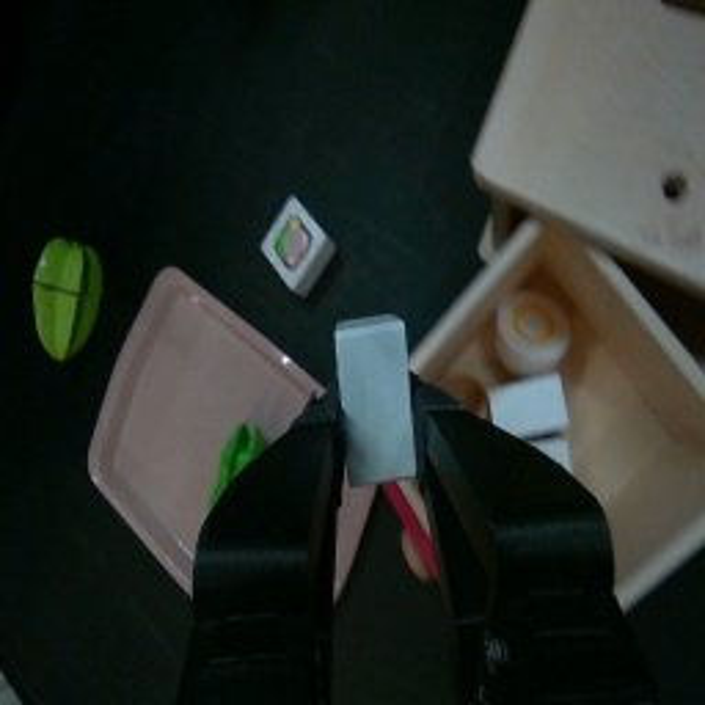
Input: Locate a small white square morsel and estimate the distance from the camera (mm).
Output: column 296, row 243, 293 mm
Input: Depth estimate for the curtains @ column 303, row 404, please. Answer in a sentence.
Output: I can't tell, because I don't see any curtains.
Input: Find the drawer. Give the pixel, then the depth in mm.
Output: column 634, row 414, 238 mm
